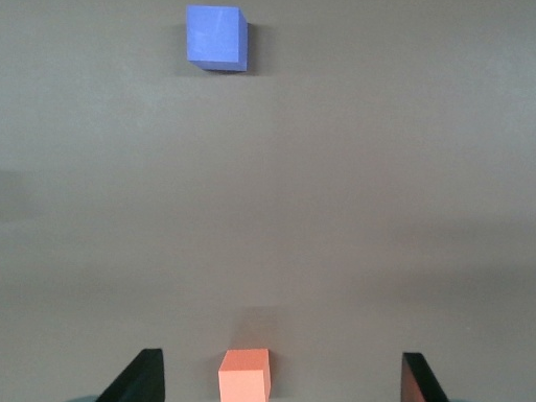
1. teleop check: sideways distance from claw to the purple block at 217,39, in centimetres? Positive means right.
-9
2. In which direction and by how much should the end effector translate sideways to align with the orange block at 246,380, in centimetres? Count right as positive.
-8
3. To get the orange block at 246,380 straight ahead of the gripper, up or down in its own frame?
down
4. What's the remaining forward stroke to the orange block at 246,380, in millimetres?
353
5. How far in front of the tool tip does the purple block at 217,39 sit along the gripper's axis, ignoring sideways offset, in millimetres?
324
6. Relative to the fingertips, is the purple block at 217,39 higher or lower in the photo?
higher
